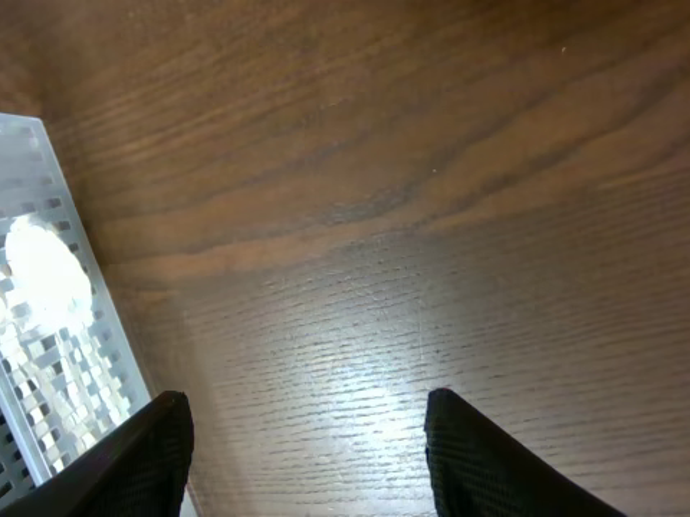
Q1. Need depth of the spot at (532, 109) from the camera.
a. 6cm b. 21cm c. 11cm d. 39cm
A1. b

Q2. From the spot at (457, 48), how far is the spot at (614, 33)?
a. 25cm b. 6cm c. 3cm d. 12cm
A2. b

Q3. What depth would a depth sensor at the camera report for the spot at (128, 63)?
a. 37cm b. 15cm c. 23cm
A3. c

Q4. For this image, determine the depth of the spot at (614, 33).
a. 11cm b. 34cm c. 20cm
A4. c

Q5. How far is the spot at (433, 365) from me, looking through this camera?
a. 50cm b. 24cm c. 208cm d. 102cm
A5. b

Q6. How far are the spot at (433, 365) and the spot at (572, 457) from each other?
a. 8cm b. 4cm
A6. a

